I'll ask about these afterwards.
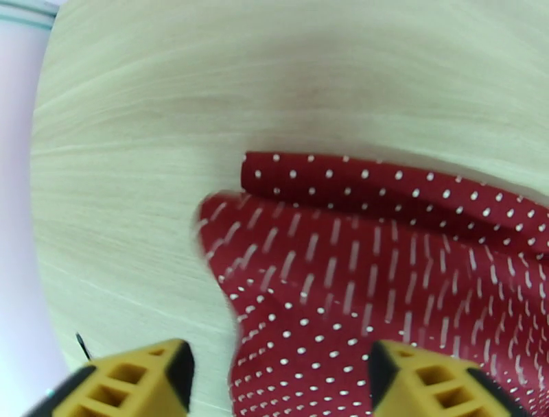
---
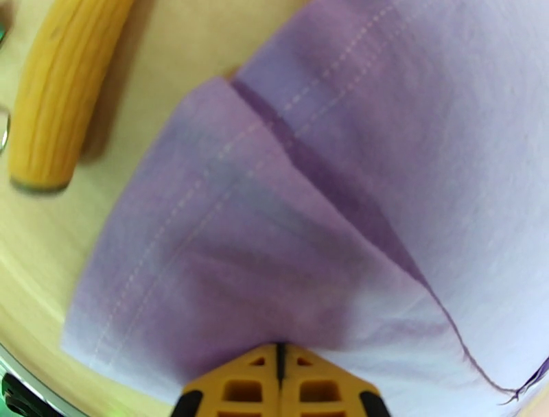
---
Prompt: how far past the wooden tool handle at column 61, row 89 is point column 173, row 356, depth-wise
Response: 0.047 m

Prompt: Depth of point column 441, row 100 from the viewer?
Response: 0.067 m

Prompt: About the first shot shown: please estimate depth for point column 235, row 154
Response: 0.166 m

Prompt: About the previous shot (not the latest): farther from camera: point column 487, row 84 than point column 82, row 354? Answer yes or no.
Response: no

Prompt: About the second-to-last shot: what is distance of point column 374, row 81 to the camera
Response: 0.139 m

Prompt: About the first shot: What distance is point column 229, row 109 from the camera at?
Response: 0.162 m

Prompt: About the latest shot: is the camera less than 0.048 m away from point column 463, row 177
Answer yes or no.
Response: no

